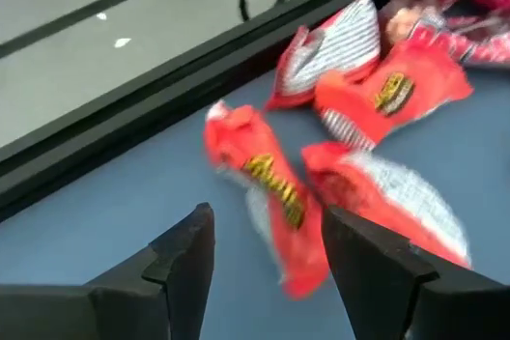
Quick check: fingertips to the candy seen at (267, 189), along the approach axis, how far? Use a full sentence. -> For the fingertips to be even with the candy seen at (267, 189), the arm must advance 0.013 m.
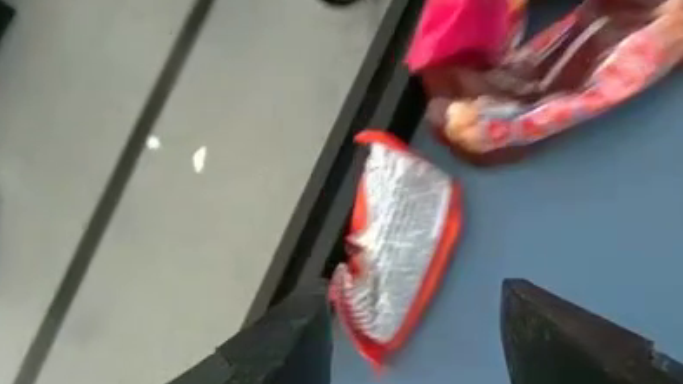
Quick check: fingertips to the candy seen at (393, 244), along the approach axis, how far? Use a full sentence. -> For the fingertips to be even with the candy seen at (393, 244), the arm must advance 0.054 m.
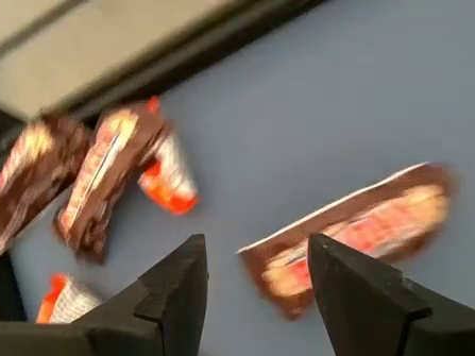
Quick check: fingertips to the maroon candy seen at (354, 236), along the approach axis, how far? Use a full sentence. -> For the fingertips to be even with the maroon candy seen at (354, 236), the arm must advance 0.031 m.
